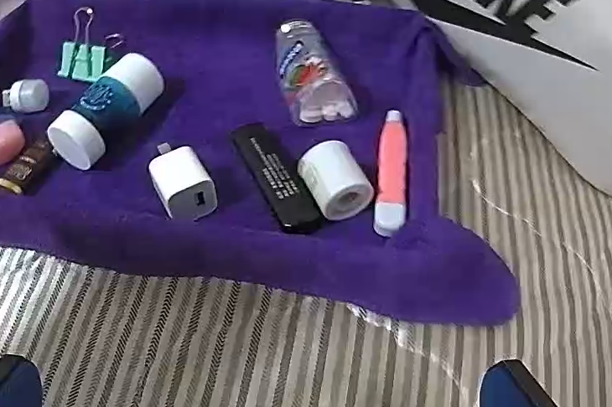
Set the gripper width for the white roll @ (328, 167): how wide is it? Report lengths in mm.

The white roll @ (328, 167): about 27 mm.

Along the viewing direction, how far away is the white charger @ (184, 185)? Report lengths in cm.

25.0 cm from the camera.

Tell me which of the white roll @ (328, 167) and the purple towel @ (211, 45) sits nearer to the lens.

The white roll is closest.

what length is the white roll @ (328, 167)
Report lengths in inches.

That's around 1.6 in.

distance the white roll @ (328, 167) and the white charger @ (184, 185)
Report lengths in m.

Somewhere around 0.071 m.

